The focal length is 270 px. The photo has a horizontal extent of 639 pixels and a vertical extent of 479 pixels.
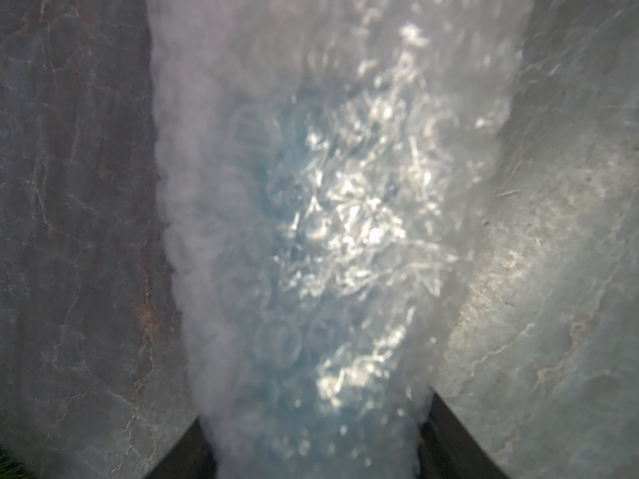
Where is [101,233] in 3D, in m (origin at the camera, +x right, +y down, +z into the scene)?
(-0.117, -0.003, 0.143)

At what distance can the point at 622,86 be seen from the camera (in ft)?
0.300

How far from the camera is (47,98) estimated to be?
132mm

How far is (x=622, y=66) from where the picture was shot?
0.090 m

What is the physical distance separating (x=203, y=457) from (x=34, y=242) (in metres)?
0.170

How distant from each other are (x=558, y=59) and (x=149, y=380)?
238 millimetres

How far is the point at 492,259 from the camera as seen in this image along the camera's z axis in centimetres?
11.1

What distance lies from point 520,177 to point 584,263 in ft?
0.134

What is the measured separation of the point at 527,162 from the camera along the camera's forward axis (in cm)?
10.1

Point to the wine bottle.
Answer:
(265, 174)

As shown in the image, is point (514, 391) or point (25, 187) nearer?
point (514, 391)

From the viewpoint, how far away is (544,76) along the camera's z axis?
0.095 meters

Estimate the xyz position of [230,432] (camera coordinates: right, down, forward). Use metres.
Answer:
(-0.023, 0.047, 0.070)

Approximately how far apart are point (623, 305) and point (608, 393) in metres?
0.038

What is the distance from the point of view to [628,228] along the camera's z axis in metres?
0.100

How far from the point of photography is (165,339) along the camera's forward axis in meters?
0.150

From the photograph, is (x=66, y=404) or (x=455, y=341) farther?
(x=66, y=404)

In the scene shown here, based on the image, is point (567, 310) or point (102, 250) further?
point (102, 250)
